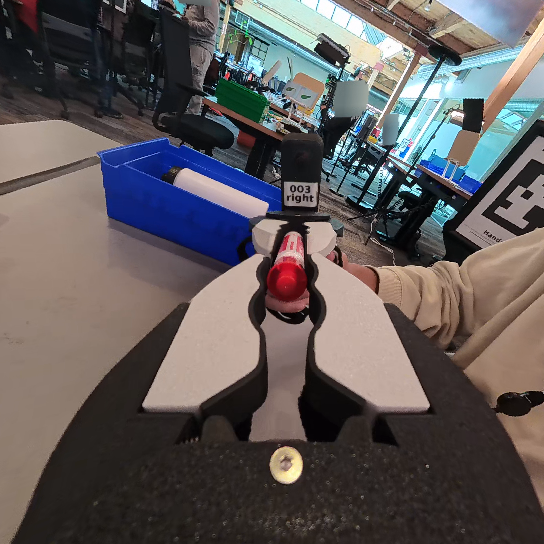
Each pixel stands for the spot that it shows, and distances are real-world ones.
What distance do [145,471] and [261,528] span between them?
2.3 centimetres

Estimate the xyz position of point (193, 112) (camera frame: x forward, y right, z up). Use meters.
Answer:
(3.037, -0.821, 1.726)

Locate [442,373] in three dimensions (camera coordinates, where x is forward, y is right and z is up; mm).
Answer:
(66, 45, -26)

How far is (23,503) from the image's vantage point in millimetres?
188

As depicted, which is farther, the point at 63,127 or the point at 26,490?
the point at 63,127

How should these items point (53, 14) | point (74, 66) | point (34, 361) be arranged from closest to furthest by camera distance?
point (34, 361) < point (53, 14) < point (74, 66)

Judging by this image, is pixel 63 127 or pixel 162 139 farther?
pixel 63 127

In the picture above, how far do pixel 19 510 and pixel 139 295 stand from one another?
21.5 cm

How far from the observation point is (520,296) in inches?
14.50

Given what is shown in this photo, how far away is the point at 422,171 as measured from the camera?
108.15 inches

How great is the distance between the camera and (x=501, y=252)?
0.416m

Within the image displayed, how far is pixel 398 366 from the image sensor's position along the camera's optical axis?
69 mm

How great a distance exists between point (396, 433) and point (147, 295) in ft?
1.186

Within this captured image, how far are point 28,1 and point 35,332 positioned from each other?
9.972ft

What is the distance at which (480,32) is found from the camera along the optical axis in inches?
172.14

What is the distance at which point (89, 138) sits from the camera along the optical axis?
684 millimetres

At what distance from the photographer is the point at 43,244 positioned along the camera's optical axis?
14.69 inches

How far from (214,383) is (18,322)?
0.316 m

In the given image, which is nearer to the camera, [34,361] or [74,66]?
[34,361]

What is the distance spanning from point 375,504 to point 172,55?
239.6cm

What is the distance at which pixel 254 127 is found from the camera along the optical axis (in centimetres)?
163.0

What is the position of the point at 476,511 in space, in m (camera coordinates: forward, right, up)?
(0.040, 0.033, -0.039)

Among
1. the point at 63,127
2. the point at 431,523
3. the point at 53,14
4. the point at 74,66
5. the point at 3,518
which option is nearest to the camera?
the point at 431,523
